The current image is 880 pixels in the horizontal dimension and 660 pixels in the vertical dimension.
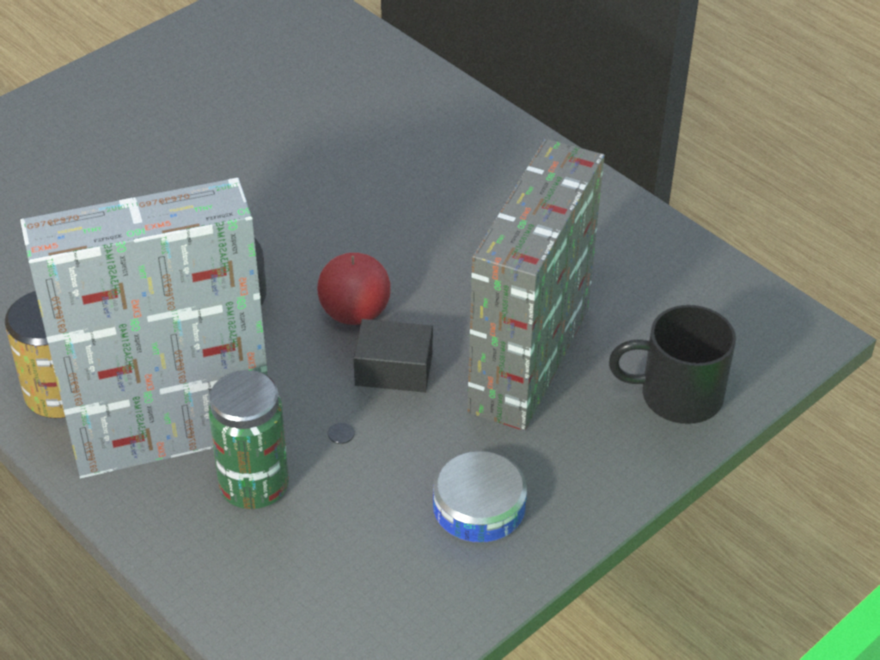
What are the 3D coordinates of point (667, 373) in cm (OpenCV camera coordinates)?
(21.4, 4.1, 153.7)

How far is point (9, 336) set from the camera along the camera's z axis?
151.1 cm

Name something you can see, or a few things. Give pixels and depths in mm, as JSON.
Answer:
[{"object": "box", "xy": [147, 317], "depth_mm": 1405}, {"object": "coin", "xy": [341, 433], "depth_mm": 1560}]

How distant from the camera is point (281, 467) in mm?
1476

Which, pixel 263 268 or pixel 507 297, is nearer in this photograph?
pixel 507 297

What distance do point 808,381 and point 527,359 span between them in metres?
0.310

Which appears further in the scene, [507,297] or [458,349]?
[458,349]

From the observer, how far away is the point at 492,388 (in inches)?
60.71

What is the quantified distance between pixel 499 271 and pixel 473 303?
5.4 cm

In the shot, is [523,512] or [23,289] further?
[23,289]

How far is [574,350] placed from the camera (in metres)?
1.643

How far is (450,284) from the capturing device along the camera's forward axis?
170.8cm

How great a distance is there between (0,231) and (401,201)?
435mm

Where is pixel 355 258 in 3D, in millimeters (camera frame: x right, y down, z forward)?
(-85, -72, 1635)

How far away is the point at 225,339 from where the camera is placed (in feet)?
4.764

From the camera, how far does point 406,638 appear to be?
140.3 cm

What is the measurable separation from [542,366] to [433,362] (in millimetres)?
128

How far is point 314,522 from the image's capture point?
1489mm
